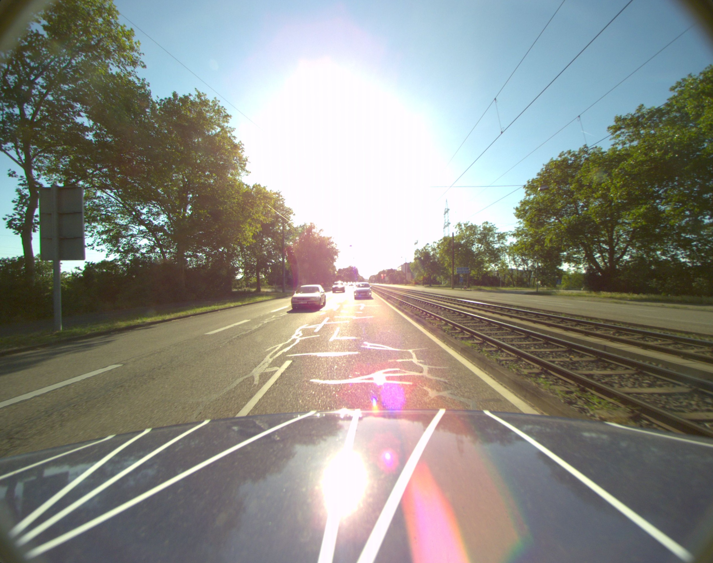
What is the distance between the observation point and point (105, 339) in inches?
323

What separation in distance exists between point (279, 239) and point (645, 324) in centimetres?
4077

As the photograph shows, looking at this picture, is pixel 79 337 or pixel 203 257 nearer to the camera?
pixel 79 337

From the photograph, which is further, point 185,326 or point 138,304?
point 138,304

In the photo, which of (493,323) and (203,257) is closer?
(493,323)

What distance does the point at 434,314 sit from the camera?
1262 cm

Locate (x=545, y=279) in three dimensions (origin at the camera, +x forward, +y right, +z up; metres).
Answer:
(68.89, 51.58, 1.32)

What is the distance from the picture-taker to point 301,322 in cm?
1063

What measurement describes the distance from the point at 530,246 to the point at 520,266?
168 feet

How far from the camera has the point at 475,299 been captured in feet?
71.4

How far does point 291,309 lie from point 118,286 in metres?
17.9

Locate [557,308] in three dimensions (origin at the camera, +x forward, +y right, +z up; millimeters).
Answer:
(15072, 11997, -1448)

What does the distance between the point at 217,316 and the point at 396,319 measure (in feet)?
31.9

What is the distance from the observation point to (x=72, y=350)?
6.96 metres

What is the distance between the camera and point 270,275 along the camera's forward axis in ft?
139

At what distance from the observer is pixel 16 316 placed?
11014 mm

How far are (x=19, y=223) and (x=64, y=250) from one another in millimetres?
7430

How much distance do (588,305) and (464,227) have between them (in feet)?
128

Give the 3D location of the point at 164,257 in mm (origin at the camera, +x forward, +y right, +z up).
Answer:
(23091, -17788, 2480)

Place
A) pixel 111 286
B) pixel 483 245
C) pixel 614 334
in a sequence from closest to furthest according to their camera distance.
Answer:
pixel 614 334
pixel 111 286
pixel 483 245

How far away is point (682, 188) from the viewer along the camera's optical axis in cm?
1698

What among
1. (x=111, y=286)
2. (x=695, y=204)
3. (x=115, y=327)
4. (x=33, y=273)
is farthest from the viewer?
(x=111, y=286)

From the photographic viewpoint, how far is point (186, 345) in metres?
7.10
